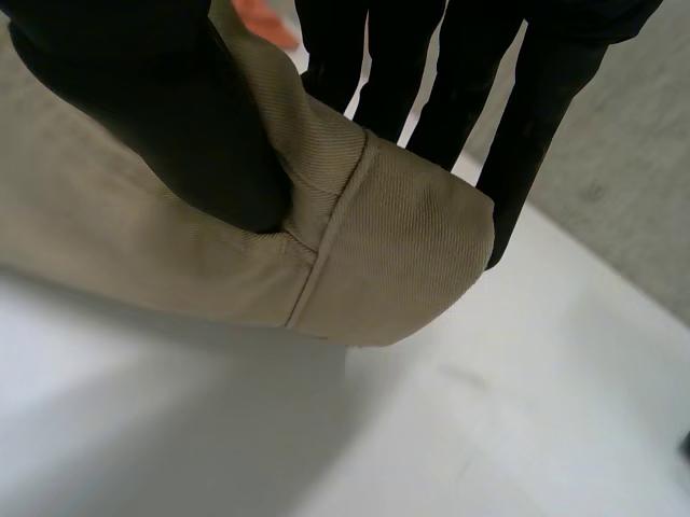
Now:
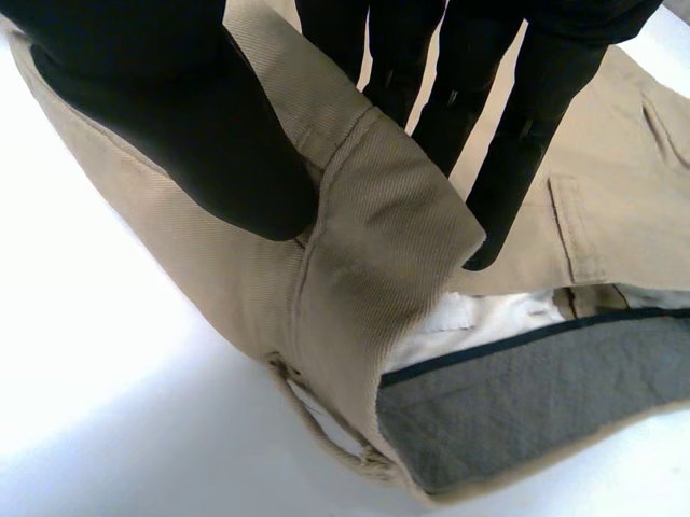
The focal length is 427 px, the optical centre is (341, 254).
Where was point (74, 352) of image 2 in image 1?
out of view
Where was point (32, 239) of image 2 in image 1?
out of view
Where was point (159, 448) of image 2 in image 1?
out of view
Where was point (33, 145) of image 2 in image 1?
out of view
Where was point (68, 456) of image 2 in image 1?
out of view
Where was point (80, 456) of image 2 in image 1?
out of view
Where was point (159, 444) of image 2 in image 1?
out of view
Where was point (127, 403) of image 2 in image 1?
out of view
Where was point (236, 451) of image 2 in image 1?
out of view
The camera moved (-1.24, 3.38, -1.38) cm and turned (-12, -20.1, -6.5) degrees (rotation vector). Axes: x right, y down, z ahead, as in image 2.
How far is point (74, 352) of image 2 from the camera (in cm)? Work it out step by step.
In image 1: out of view, so can't triangulate
Estimated depth: about 15.0 cm
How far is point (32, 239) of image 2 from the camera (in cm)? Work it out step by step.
In image 1: out of view, so can't triangulate
Estimated depth: about 16.3 cm
